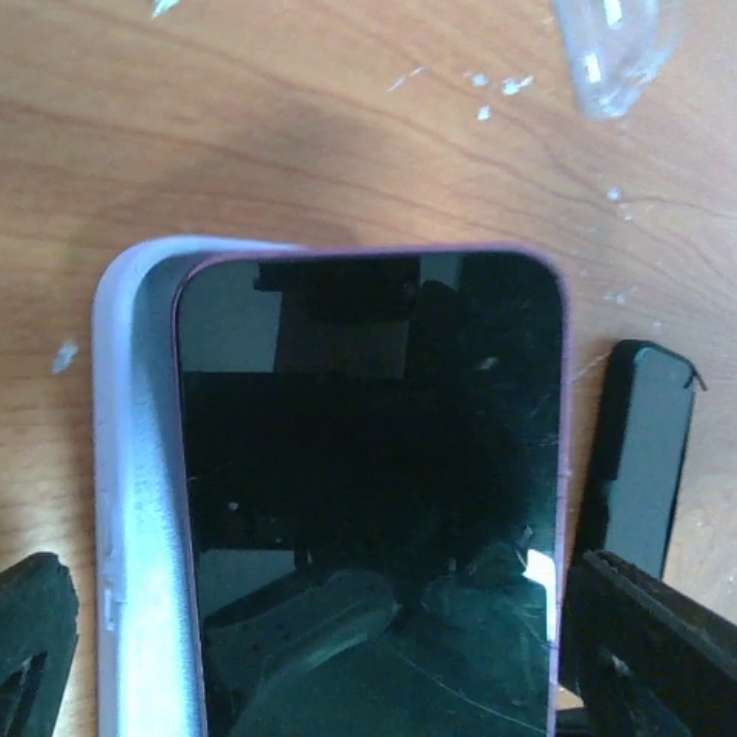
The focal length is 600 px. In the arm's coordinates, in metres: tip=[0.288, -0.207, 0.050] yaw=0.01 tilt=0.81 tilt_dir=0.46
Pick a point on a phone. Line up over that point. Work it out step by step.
Phone: at (370, 498)
Going straight down, the gripper lands at: (276, 567)
Gap right in the image: about 0.014 m
Gap up in the image: about 0.011 m
Image right, in the arm's axes = (cos(yaw), sin(yaw)) = (cos(0.01), sin(0.01)) = (1.000, 0.010)
Image up, in the arm's axes = (-sin(yaw), cos(yaw)) = (-0.010, 1.000)
Move = gap right * image right + gap up * image up = 0.014 * (1.000, 0.010) + 0.011 * (-0.010, 1.000) = (0.014, 0.011) m
New position = tip + move = (0.288, -0.207) + (0.014, 0.011) = (0.302, -0.196) m
Length of the move = sqrt(0.014^2 + 0.011^2) = 0.018 m
Lined up before moving (within 0.02 m)? 0.018 < 0.02, so yes
